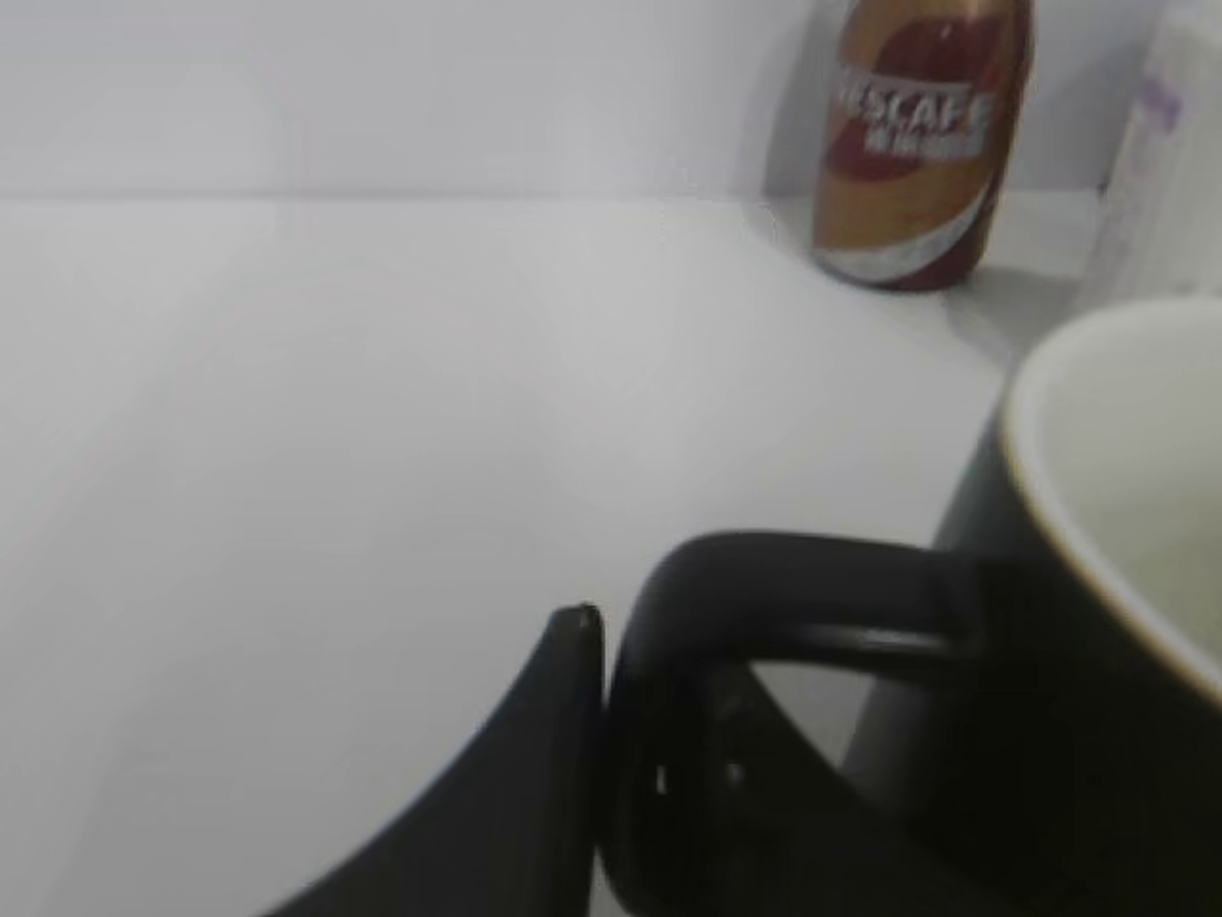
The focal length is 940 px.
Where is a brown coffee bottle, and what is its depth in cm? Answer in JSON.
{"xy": [919, 138], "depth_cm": 26.8}
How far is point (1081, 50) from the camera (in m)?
0.352
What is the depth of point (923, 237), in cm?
28.4
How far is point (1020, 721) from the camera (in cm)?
7.1
